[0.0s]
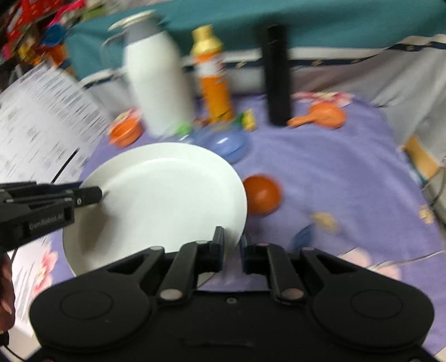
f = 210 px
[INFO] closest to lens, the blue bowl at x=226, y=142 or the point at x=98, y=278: The point at x=98, y=278.
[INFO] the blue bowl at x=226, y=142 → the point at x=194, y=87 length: 10.1 in.
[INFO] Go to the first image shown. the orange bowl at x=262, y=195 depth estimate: 12.7 in.
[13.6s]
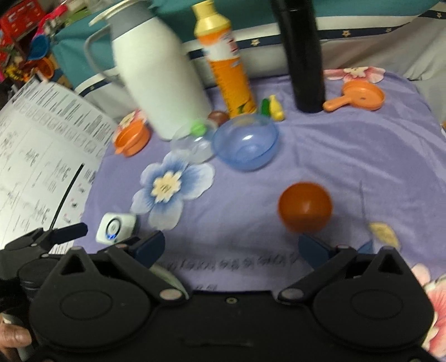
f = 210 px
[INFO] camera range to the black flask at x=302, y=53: 10.7 in.
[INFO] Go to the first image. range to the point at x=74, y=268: 4.9 in.
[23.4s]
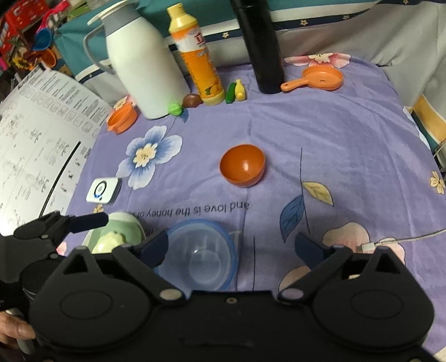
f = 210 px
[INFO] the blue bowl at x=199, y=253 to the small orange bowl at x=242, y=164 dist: 5.7 in.
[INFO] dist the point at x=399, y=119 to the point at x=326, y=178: 8.5 in.
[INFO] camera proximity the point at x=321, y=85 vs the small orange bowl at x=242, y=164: The small orange bowl at x=242, y=164.
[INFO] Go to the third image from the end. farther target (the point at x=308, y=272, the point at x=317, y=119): The point at x=317, y=119.
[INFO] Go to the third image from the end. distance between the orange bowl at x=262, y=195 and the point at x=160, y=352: 11.7 in.
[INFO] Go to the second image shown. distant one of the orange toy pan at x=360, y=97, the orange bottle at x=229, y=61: The orange toy pan.
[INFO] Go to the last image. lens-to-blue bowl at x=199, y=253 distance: 10.6 in.
